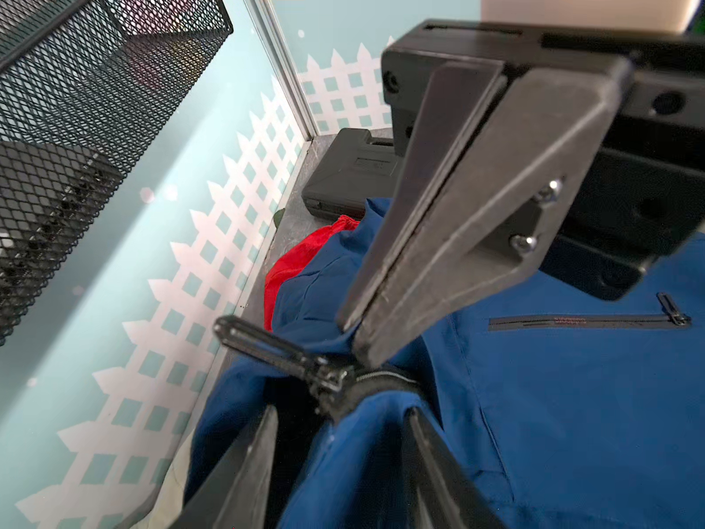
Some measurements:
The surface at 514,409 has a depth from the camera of 281 mm.
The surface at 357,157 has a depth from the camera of 556 mm.
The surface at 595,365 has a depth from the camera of 294 mm.
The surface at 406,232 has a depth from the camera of 77 mm.
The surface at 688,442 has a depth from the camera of 250 mm.
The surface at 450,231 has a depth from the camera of 72 mm.
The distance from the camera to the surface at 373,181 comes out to 512 mm.
